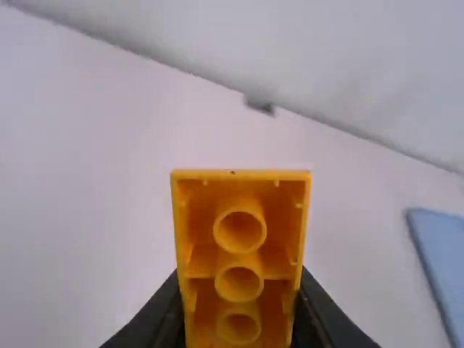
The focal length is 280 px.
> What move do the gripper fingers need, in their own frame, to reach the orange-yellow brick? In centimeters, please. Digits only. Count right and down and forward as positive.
0.1, -2.0, -1.4
